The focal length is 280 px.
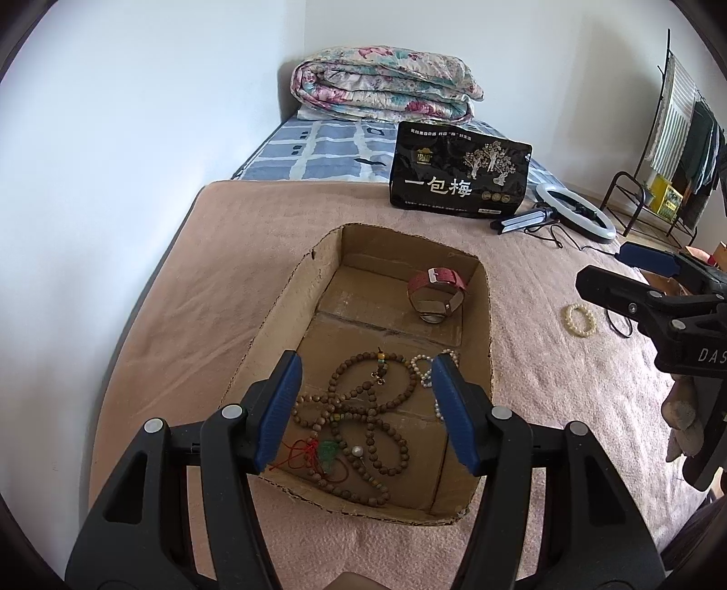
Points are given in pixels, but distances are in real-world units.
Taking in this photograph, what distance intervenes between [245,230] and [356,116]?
2.571ft

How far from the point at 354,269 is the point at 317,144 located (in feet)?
1.821

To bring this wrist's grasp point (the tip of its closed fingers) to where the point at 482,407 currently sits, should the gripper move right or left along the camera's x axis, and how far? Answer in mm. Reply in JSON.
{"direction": "right", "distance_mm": 38}

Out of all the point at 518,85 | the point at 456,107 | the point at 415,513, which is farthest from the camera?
the point at 518,85

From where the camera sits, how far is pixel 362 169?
0.579 m

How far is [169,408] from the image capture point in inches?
7.78

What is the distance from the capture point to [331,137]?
2.509ft

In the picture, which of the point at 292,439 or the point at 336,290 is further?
the point at 336,290

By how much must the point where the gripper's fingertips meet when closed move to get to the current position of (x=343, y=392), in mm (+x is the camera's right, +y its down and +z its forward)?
(-18, 57, 97)

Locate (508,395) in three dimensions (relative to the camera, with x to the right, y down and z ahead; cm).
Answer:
(14.4, 11.0, 23.9)

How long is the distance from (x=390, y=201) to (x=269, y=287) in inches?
10.27

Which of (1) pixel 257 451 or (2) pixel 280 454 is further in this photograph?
(2) pixel 280 454

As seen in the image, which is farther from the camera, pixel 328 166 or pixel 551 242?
pixel 328 166

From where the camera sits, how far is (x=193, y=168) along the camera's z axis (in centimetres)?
40.2

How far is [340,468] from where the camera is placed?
18.3 centimetres

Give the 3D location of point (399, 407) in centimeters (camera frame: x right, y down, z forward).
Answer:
(3.0, 10.5, 22.5)

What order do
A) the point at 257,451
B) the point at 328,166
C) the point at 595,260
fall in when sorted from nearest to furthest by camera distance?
the point at 257,451, the point at 595,260, the point at 328,166

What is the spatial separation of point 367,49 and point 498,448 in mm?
1134

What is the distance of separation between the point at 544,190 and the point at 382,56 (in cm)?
71.9

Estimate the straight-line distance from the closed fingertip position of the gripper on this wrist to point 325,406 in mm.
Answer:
110

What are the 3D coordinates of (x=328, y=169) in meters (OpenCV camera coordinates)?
(-0.078, -0.253, 0.574)

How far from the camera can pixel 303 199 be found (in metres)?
0.451

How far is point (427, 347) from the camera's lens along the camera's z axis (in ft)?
0.885

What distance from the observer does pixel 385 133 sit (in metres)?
0.831

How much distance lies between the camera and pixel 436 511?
0.152 metres

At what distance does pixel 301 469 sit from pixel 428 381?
0.138 meters

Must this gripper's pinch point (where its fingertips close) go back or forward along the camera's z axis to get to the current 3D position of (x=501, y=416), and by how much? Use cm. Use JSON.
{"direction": "back", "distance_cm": 6.0}
